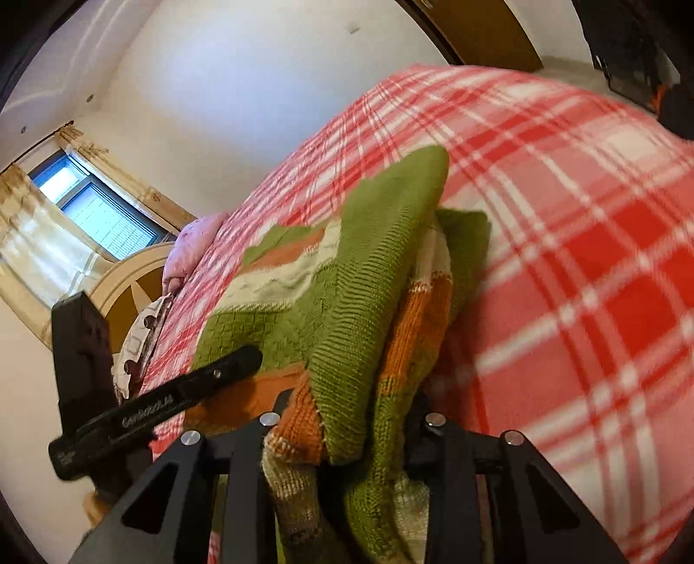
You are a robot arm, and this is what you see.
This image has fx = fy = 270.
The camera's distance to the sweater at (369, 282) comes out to 9.2 cm.
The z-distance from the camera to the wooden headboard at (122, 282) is 125.3 cm.
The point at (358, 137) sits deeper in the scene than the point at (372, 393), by 39.1 cm.
